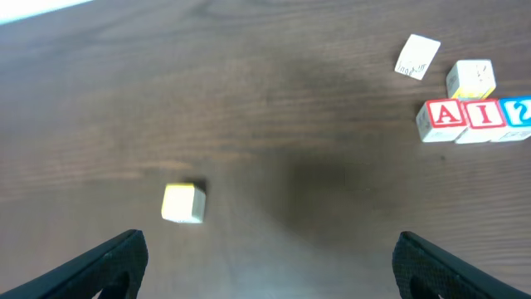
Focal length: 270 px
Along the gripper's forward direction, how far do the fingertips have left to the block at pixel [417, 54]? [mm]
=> 218mm
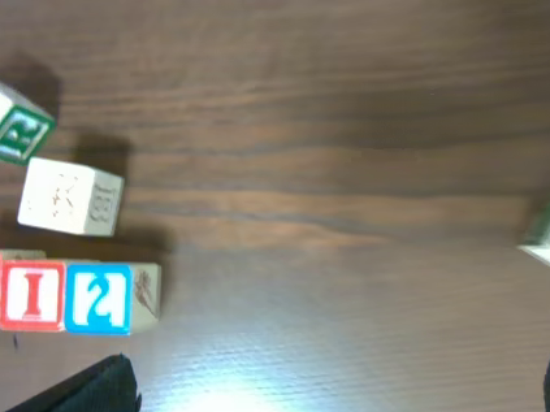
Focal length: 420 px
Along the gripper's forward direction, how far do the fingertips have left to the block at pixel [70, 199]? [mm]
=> 101mm
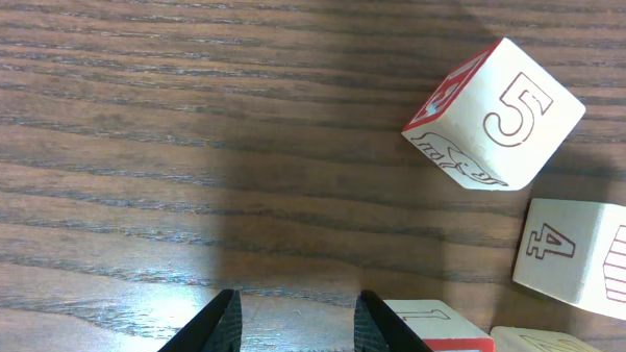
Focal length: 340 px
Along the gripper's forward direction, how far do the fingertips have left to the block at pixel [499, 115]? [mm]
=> 17mm
